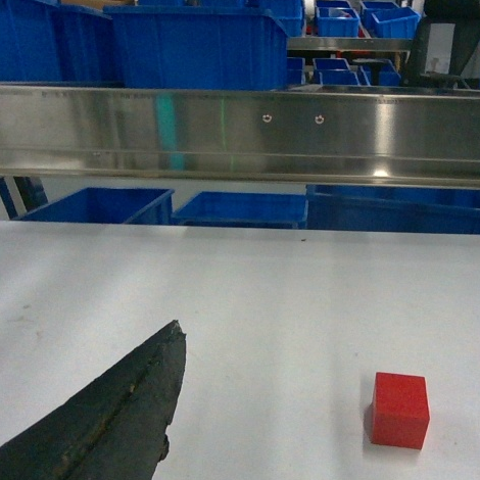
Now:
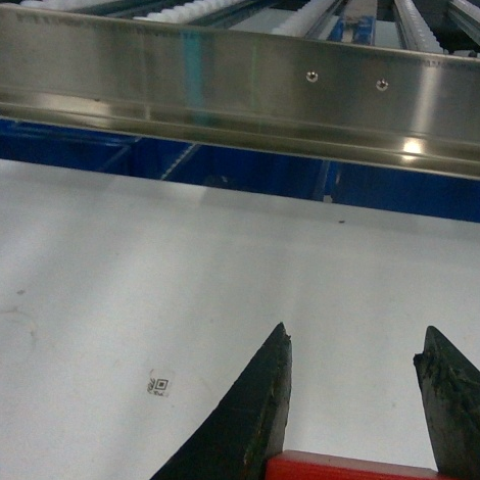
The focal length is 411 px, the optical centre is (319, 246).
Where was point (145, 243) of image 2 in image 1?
[136, 266]
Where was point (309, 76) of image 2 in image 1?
[265, 118]
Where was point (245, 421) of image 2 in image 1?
on the gripper
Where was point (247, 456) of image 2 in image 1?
on the gripper
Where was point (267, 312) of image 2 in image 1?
[242, 303]
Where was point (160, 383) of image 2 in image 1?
hidden
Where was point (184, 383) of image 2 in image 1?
hidden
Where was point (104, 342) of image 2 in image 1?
[102, 334]
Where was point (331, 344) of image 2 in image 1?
[298, 320]
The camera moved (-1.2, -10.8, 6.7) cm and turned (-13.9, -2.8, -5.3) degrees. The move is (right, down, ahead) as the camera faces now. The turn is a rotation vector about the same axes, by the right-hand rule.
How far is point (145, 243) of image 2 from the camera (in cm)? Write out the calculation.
In image 1: (136, 266)
Lens distortion: small
With the camera's turn undone = (136, 266) rotated by (13.9, 2.8, 5.3) degrees = (159, 150)
Disparity in y = 150 - 243 = -93 px
Pixels from centre = 150 - 246 = -96 px
Depth = (focal length * move down - pixels from centre * move ahead) / disparity = (411 * (-10.8) - (-96) * 6.7) / (-93) = (-4438.8 - (-643.2)) / (-93) = -3795.6 / (-93) = 40.8 cm
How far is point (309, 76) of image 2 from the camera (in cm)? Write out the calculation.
In image 1: (265, 118)
Lens distortion: small
With the camera's turn undone = (265, 118) rotated by (13.9, 2.8, 5.3) degrees = (299, -6)
Disparity in y = -6 - 76 = -82 px
Pixels from centre = -6 - 246 = -252 px
Depth = (focal length * move down - pixels from centre * move ahead) / disparity = (411 * (-10.8) - (-252) * 6.7) / (-82) = (-4438.8 - (-1688.4)) / (-82) = -2750.4 / (-82) = 33.5 cm
